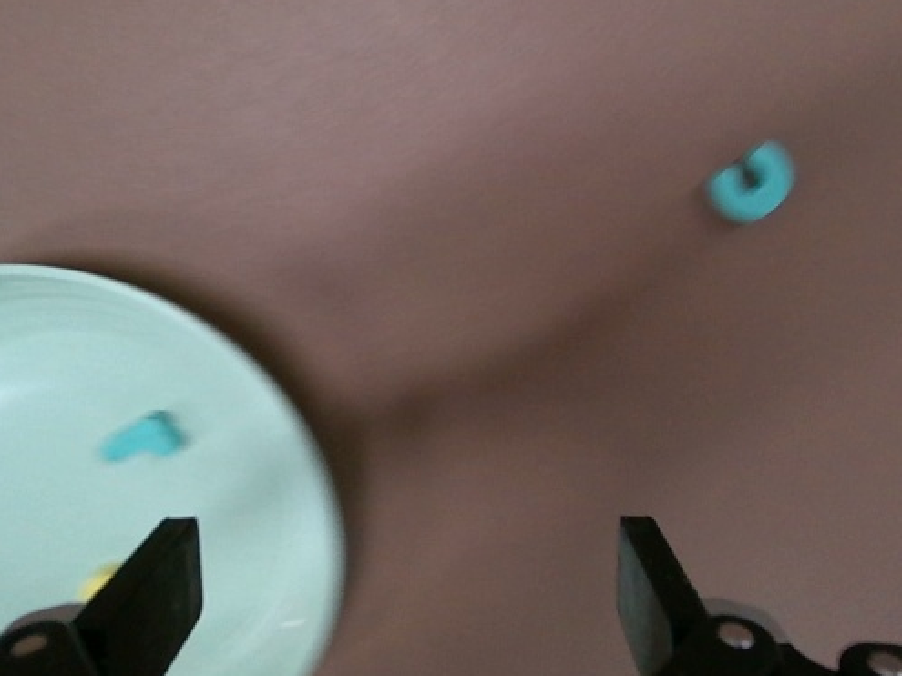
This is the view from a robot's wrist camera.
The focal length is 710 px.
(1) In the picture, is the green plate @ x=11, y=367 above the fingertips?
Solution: Yes.
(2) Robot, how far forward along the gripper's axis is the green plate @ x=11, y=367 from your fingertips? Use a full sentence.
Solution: To be level with the green plate @ x=11, y=367, the gripper must still advance 8.5 centimeters.
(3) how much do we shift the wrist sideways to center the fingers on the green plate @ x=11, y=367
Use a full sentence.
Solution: Taken left-right from the claw, the green plate @ x=11, y=367 is located 14.6 centimeters left.
